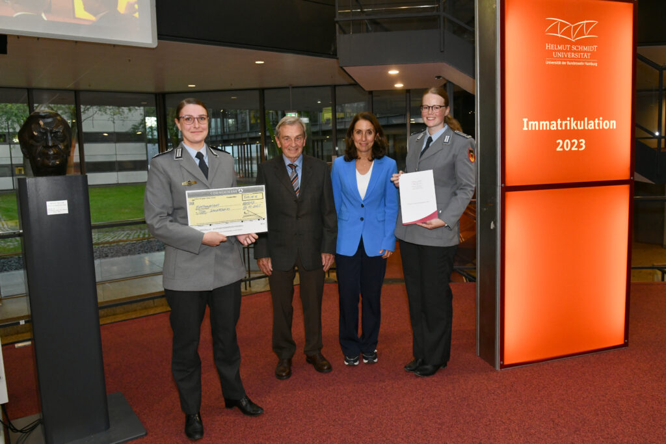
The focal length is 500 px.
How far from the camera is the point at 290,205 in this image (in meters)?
3.07

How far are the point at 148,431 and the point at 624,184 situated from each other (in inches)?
133

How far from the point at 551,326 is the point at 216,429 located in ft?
7.44

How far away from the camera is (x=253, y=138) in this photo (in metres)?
11.8

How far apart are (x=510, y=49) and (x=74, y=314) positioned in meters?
2.88

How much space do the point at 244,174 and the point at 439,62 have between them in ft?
15.0

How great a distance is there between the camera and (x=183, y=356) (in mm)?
2549

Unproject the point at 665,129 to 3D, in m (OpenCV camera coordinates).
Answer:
(5.63, -1.57, 8.43)

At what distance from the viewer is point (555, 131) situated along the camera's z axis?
320 centimetres

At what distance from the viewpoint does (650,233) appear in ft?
33.2

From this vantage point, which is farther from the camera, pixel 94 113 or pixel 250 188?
pixel 94 113

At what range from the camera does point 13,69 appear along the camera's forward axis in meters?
8.23

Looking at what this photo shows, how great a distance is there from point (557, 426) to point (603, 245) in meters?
1.43

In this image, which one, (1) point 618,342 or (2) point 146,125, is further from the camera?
(2) point 146,125

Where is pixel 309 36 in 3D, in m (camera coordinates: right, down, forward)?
(-0.38, -2.96, 7.90)

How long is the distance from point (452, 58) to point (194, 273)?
547 centimetres

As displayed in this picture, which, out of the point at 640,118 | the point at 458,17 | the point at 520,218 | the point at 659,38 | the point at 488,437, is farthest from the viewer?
the point at 640,118

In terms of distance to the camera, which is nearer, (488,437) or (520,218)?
(488,437)

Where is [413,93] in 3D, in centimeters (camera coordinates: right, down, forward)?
(171, -270, 1048)

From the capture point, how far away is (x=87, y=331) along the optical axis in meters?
2.53

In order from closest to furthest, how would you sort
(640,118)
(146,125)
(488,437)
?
(488,437)
(640,118)
(146,125)

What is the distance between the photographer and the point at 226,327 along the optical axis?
2.67 meters

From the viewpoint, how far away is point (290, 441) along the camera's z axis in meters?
2.52
